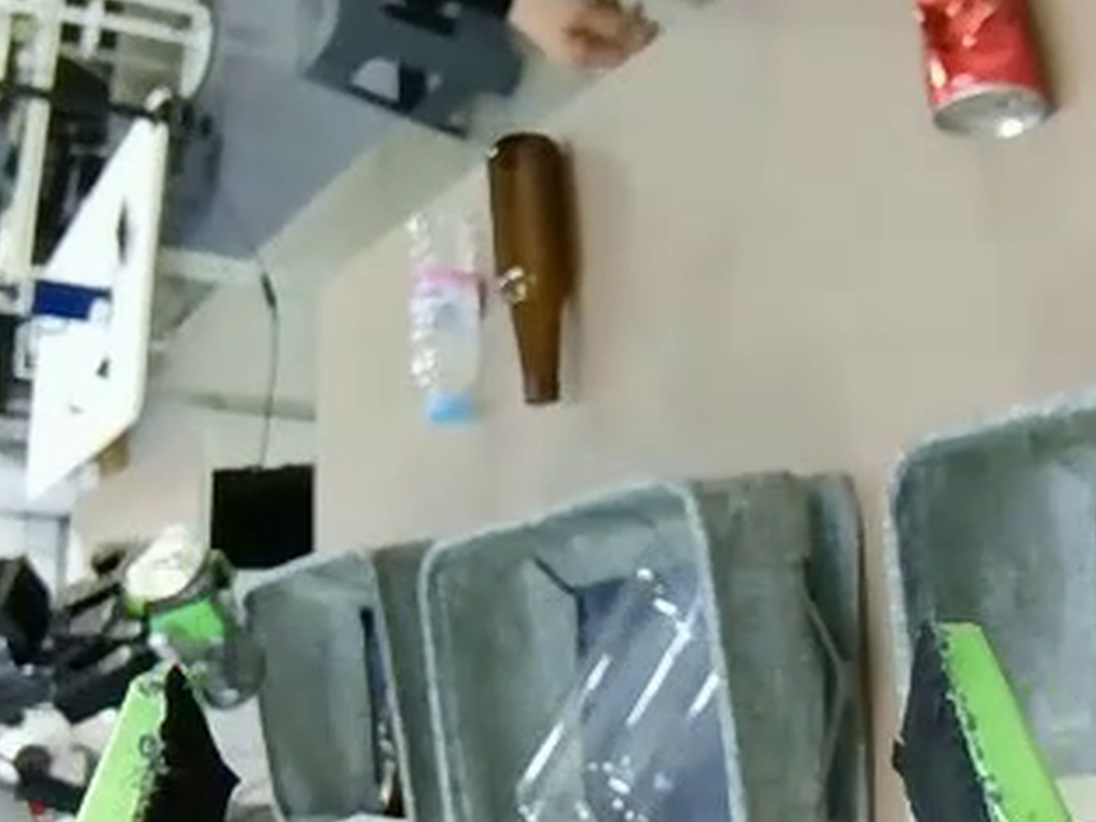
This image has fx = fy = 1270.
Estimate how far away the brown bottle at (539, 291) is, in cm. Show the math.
Real span ≈ 19.0 cm
Endpoints: (525, 133), (549, 401)
Span in pixels = √((549 − 525)² + (401 − 133)²) = 269 px
Depth = focal length × real span / span in pixels = 1270 × 19.0 / 269 = 89.7 cm
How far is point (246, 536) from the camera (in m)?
2.180
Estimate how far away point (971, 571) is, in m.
0.481
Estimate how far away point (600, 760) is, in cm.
77.4
